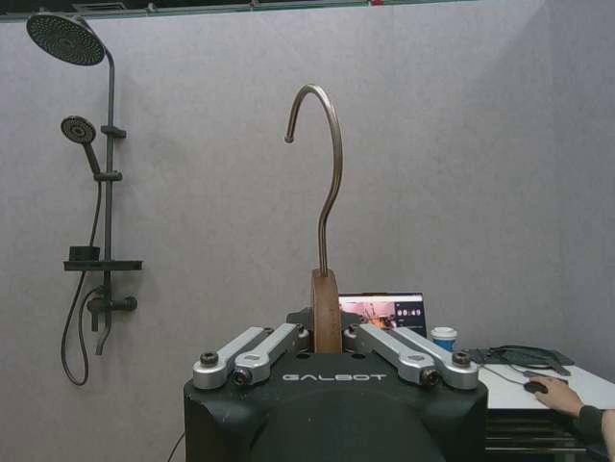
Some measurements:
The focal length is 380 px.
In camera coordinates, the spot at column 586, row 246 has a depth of 1.35 meters.
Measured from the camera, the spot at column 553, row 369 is 1.27 meters away.
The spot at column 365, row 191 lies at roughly 1.55 meters from the camera.
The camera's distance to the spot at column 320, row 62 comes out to 1.59 meters.
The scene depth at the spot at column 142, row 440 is 1.55 meters.
